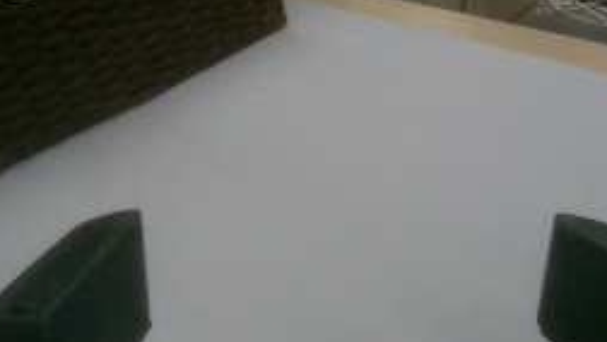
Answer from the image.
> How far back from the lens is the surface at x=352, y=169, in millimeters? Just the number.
347
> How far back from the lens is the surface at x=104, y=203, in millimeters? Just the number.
345
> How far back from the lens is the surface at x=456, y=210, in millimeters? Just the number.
306
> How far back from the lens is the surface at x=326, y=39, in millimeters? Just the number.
513
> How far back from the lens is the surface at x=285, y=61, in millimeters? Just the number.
485
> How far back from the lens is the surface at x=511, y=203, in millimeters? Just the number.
307
